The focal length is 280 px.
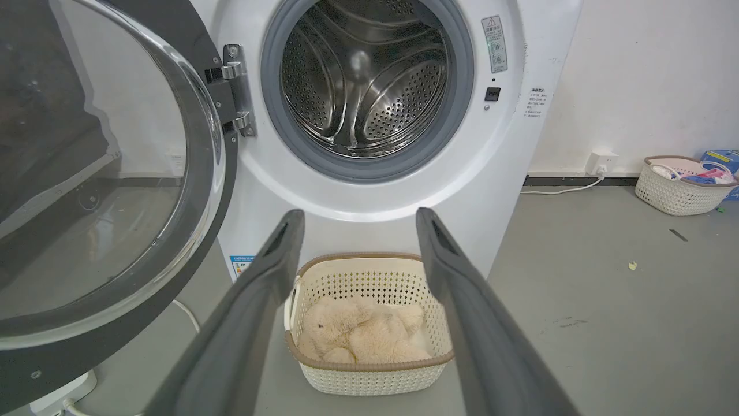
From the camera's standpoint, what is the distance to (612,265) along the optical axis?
80.1 cm

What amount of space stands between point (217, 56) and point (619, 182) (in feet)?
5.040

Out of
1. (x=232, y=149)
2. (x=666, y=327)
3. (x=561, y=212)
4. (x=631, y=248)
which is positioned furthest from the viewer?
(x=561, y=212)

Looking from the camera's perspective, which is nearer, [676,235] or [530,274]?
[530,274]

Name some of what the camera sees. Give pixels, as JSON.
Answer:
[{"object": "washing machine door", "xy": [104, 191]}]

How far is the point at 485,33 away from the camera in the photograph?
41.2 centimetres

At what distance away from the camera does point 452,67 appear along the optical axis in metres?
0.444

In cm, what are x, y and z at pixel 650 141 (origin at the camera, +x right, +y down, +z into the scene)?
(115.6, -24.7, 109.1)

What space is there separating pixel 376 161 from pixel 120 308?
41.9 centimetres

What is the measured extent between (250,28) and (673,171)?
4.880 ft

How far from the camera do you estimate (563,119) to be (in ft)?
3.365

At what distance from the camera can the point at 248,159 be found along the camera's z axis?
50.0cm

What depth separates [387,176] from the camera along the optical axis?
0.537 meters

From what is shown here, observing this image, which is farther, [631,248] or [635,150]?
[635,150]

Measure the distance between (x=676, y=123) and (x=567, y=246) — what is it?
775mm

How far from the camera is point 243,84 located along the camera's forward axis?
1.428ft

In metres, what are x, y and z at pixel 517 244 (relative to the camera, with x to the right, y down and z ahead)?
(0.470, 0.133, 0.877)

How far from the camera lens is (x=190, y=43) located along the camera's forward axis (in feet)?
1.092
